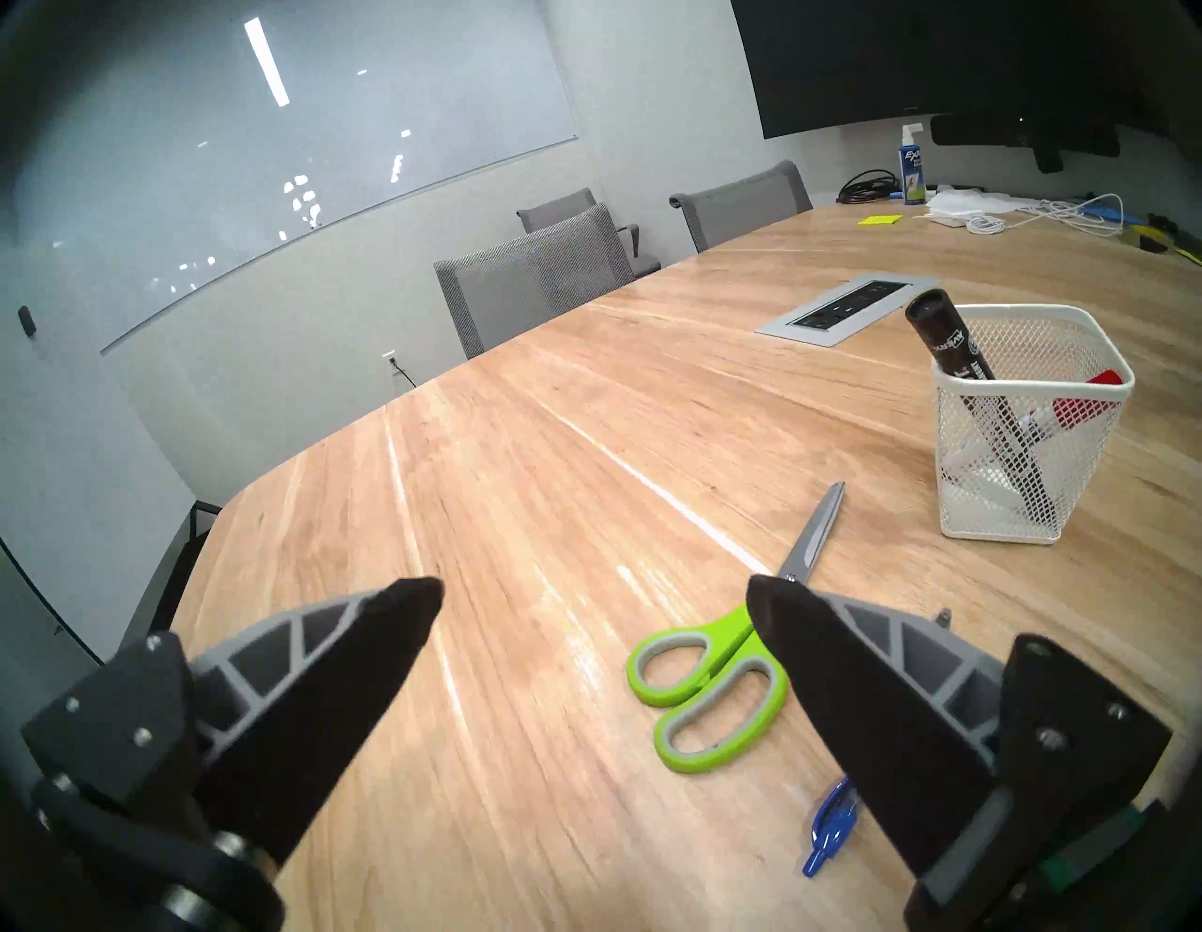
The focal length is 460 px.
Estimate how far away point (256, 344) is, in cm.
206.1
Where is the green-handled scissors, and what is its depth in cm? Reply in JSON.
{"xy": [736, 652], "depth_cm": 22.4}
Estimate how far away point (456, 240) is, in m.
2.31
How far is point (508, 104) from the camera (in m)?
2.15
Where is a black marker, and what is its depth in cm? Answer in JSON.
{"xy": [932, 315], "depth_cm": 17.4}
